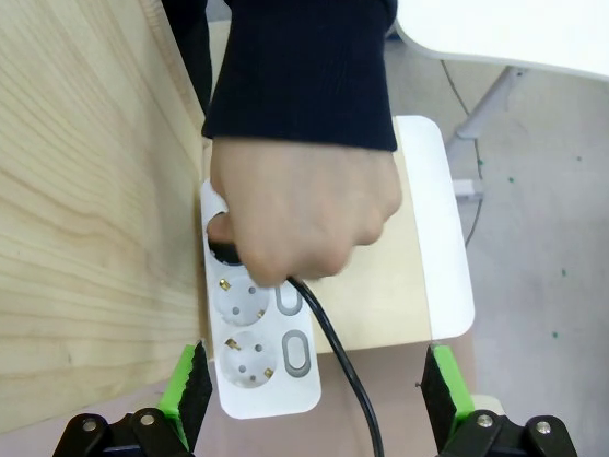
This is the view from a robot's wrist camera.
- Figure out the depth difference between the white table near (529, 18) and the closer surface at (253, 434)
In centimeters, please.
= 16
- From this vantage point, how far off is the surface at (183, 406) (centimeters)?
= 10
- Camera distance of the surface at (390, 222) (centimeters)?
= 32
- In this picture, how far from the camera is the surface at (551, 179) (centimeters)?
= 139
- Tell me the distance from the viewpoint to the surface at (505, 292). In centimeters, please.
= 127
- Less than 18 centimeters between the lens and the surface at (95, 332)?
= Yes.
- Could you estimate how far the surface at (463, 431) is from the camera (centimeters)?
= 8
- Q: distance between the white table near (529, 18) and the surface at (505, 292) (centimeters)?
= 103
